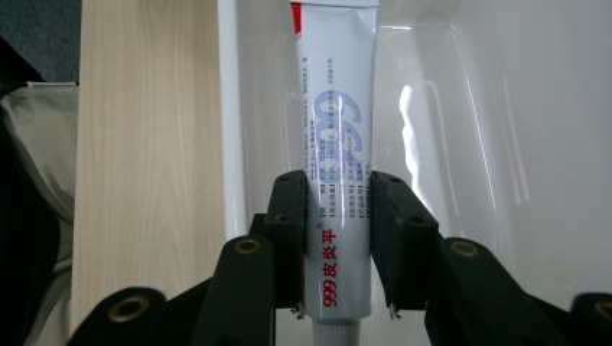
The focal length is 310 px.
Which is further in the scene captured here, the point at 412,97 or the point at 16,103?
the point at 16,103

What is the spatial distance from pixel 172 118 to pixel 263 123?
0.074 meters

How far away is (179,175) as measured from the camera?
24.3 cm

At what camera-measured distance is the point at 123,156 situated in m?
0.246

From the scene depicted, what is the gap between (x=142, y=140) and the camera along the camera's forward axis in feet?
0.816

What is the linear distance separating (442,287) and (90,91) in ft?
0.975

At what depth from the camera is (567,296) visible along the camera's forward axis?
0.223 meters

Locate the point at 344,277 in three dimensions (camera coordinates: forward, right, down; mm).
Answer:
(85, 10, 28)

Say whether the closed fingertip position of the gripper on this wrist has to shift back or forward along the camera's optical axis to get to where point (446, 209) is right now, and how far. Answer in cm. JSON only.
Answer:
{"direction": "forward", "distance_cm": 12.3}

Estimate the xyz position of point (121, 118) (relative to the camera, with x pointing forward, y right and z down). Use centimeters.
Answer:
(25.3, -14.9, -4.4)

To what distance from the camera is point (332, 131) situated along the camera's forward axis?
9.0 centimetres

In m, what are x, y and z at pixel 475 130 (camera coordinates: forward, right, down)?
(0.247, 0.134, -0.033)

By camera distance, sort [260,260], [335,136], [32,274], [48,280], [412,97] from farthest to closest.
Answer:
[48,280] > [32,274] > [412,97] > [335,136] > [260,260]

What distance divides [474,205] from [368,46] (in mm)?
189

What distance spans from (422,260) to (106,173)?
25.2cm

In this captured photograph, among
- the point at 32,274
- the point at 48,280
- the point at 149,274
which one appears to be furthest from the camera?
the point at 48,280

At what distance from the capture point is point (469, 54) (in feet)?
0.837

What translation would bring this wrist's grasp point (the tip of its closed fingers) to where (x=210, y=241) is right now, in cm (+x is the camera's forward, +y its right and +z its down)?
(12.0, -8.0, 4.4)

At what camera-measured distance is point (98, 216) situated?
0.774ft

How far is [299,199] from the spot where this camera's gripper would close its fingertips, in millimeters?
33

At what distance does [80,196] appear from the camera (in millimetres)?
239

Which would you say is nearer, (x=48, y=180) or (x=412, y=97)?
(x=412, y=97)

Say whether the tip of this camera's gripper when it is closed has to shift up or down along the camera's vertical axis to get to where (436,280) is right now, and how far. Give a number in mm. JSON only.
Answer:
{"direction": "down", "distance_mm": 17}

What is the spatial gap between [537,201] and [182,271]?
0.258 metres

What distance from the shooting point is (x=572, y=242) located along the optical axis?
210mm
